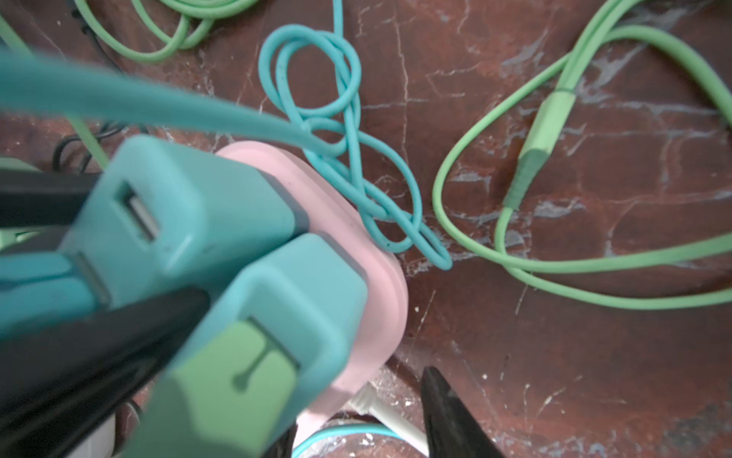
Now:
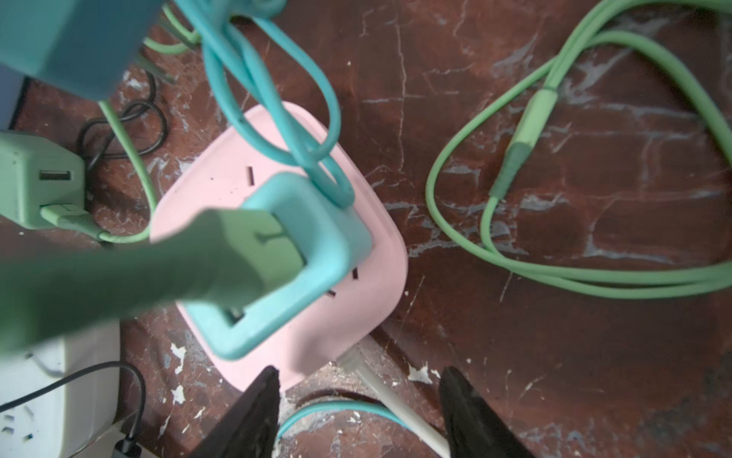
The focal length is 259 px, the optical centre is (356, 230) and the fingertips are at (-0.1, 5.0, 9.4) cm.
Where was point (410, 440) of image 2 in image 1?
out of view
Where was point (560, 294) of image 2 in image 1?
[577, 305]
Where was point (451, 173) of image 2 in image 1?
[460, 181]
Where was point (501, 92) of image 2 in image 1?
[510, 92]
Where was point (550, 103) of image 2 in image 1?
[567, 106]
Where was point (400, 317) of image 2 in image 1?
[411, 335]
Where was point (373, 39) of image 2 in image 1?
[370, 39]
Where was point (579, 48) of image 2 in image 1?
[596, 46]
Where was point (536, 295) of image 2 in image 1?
[553, 306]
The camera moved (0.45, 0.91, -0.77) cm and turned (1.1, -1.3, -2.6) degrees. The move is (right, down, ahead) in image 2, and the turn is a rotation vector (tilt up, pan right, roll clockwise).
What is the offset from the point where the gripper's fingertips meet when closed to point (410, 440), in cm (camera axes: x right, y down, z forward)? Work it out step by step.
In image 1: out of view, so can't triangulate
Depth by eye ≈ 12.8 cm
Right of the camera ≈ 2.7 cm
Down from the camera ≈ 9.7 cm
Offset = (right, down, depth) - fingertips = (2.7, 9.7, 12.8) - (-0.1, 5.0, 9.4) = (2.8, 4.7, 3.4) cm
Would the fingertips close on that exact spot? no
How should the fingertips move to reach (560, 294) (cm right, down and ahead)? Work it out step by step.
In image 1: (577, 305)
Lens distortion: small
Without the rotation = (577, 305) rotated by (-1.1, 1.3, 2.6) degrees = (585, 322)
Disparity in y = 322 - 294 = 28 px
Pixels from centre = 322 - 230 = 92 px
Depth = (focal length · move down - pixels from centre · move ahead) / disparity = (259 · 0.91 - 92 · (-0.77)) / 28 = (235.69 - (-70.84)) / 28 = 306.53 / 28 = 10.9 cm
Right of the camera = (x - centre x) · depth / focal length = (560 - 356) · 10.9 / 259 = 8.6 cm
Down from the camera = (y - centre y) · depth / focal length = (294 - 230) · 10.9 / 259 = 2.7 cm
Offset = (right, down, depth) - fingertips = (8.6, 2.7, 10.9) - (-0.1, 5.0, 9.4) = (8.7, -2.3, 1.5) cm
Would the fingertips close on that exact spot? no
